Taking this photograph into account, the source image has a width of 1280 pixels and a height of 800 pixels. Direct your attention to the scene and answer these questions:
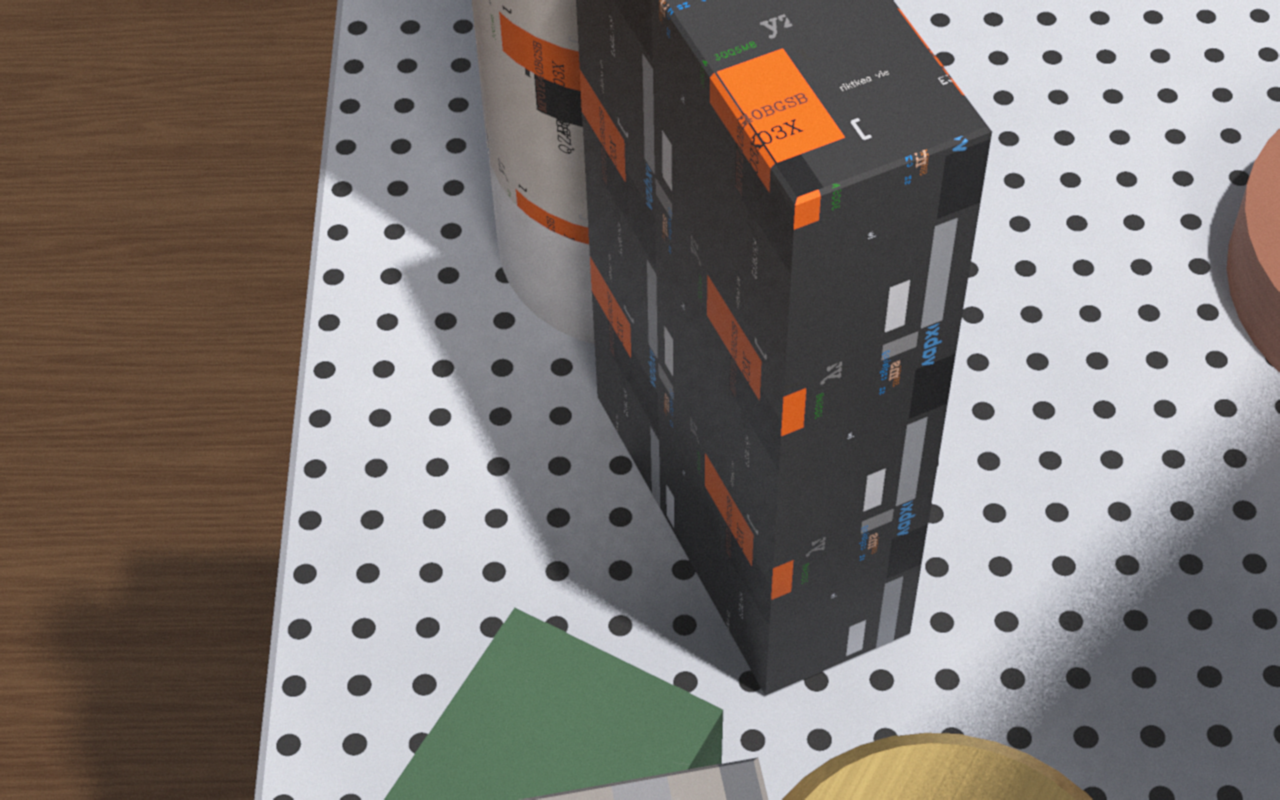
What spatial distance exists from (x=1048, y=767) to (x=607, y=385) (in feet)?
0.660

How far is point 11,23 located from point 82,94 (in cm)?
10.3

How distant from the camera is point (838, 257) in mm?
395

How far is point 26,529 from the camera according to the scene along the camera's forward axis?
1540 millimetres

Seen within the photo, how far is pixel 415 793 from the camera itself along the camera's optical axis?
1.529 ft

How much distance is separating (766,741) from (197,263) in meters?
1.225

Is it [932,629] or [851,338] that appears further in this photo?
[932,629]

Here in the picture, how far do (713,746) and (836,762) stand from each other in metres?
0.107

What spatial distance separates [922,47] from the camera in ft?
1.301

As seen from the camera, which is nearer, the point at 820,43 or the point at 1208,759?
the point at 820,43

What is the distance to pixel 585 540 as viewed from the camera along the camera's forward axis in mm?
544

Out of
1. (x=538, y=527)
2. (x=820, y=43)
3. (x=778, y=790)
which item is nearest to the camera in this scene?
(x=820, y=43)

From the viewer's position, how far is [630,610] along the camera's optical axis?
0.532 meters

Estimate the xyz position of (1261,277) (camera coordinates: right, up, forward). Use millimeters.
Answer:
(153, 30, 560)

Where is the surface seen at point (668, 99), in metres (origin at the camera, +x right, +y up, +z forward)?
(0.005, 0.056, 0.421)

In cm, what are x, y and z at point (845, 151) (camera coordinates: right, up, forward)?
(3.5, 4.2, 38.3)

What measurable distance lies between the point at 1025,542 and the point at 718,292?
0.462 feet

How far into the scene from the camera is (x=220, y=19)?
5.959ft

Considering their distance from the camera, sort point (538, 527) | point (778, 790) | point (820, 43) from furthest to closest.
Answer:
point (538, 527)
point (778, 790)
point (820, 43)

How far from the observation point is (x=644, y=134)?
44.4cm

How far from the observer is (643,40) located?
1.386 feet

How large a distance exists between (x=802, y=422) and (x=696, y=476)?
0.075m

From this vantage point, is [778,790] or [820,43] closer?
[820,43]
